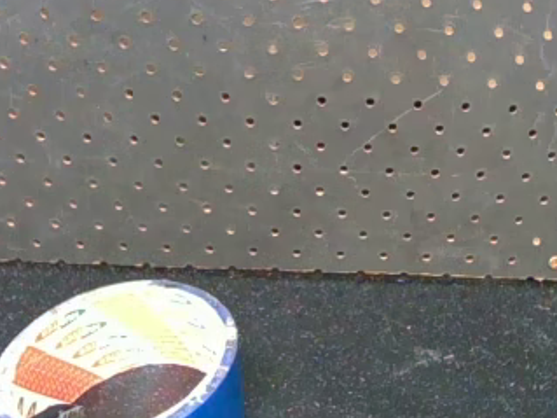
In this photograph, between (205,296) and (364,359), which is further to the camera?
(364,359)

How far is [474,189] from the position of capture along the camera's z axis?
312 millimetres

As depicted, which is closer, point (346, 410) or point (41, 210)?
point (346, 410)

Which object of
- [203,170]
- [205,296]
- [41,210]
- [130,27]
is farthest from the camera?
[41,210]

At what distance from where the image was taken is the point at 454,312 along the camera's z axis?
31.1cm

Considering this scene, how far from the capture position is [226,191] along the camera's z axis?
1.088ft

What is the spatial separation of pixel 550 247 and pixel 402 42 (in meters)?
0.147

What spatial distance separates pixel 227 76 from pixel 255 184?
0.061 metres

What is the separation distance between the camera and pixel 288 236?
33.7cm

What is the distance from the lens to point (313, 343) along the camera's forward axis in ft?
0.971

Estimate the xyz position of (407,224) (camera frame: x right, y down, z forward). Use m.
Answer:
(0.075, 0.009, 0.325)

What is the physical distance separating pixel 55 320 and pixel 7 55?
15.4cm

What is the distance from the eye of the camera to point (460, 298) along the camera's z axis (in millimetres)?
321

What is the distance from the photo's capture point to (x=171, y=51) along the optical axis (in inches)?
12.12

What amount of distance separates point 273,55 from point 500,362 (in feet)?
0.645

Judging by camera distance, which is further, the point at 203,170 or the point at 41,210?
the point at 41,210

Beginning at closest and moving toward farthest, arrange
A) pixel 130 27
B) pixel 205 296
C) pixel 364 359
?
pixel 205 296
pixel 364 359
pixel 130 27

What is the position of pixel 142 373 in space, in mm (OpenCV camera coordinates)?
(-65, 80, 285)

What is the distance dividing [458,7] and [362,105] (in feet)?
0.223

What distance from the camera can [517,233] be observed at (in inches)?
12.51

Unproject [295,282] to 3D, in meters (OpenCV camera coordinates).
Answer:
(0.011, 0.044, 0.340)

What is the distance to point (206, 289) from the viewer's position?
338mm

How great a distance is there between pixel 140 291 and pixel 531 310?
0.212m
